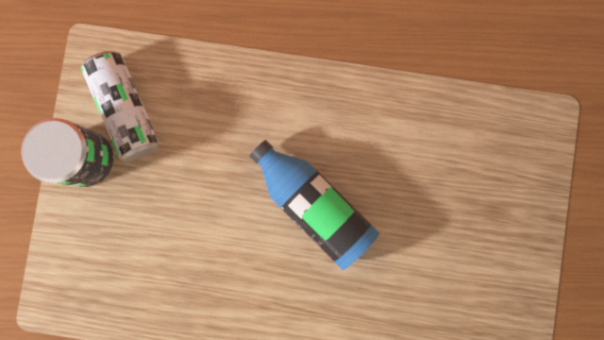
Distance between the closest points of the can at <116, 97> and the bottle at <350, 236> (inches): 4.6
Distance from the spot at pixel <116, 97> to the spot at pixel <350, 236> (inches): 13.1
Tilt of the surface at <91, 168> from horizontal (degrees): 90
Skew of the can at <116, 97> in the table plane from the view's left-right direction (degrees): 66
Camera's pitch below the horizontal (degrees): 86
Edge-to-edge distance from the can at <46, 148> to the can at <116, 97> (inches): 0.4
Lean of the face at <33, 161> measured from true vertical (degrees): 90
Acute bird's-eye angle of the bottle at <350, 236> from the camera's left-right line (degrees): 45
